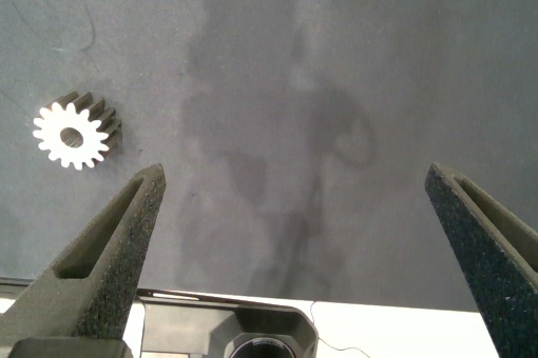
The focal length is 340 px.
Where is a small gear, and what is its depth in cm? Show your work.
Position in the image: (80, 136)
Opposite edges: (49, 157), (103, 103)
Apparent size = sqrt((103 - 49)^2 + (157 - 103)^2) = 76 px
Physical size ≈ 5.4 cm
Distance = focal length * physical size / apparent size = 340 * 5.4 / 76 = 24.2 cm
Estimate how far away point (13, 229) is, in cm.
31.0
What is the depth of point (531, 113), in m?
0.280
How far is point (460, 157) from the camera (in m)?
0.298
